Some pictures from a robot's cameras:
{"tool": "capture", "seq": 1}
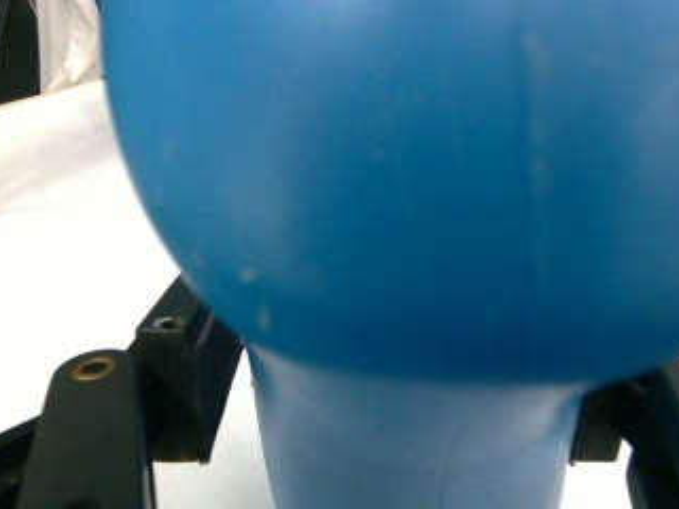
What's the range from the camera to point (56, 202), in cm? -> approx. 31.1 cm
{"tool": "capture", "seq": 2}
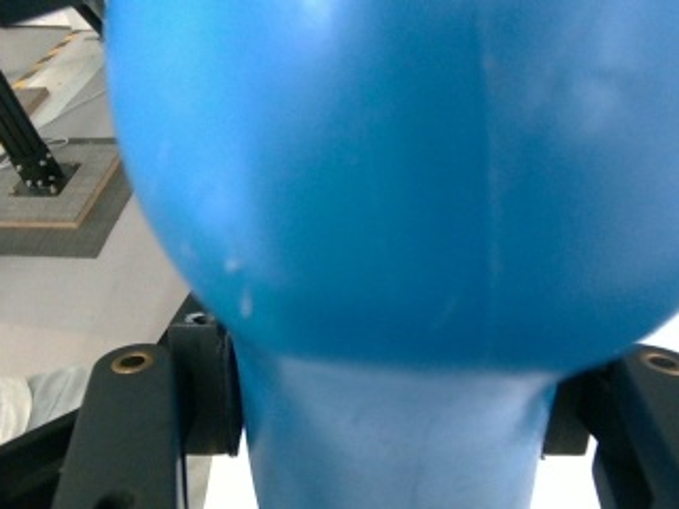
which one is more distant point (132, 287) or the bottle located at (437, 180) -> point (132, 287)
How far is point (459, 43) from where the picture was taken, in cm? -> approx. 3.9 cm
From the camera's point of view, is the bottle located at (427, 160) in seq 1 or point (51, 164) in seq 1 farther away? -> point (51, 164) in seq 1
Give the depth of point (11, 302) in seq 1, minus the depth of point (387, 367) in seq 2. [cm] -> 18.1 cm
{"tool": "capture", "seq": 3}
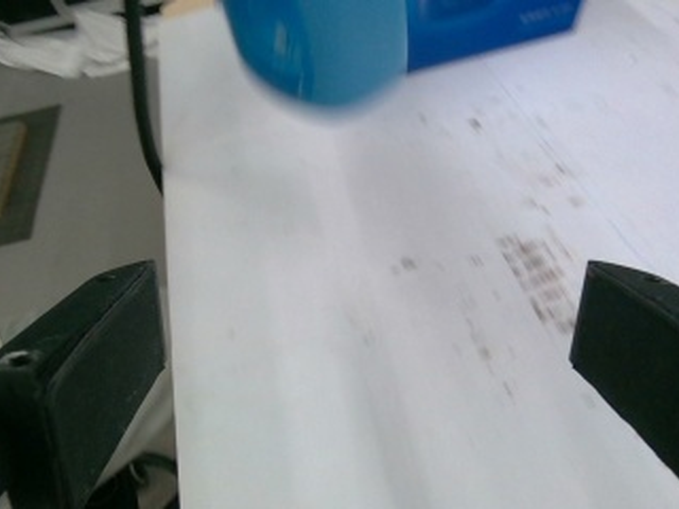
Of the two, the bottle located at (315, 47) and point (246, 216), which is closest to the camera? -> the bottle located at (315, 47)
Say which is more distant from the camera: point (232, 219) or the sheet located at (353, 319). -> point (232, 219)
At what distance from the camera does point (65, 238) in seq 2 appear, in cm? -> approx. 135.8 cm
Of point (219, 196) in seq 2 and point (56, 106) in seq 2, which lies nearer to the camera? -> point (219, 196) in seq 2
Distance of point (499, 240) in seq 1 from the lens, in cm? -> approx. 4.4 cm
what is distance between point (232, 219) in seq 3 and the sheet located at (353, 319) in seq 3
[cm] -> approx. 12.5 cm
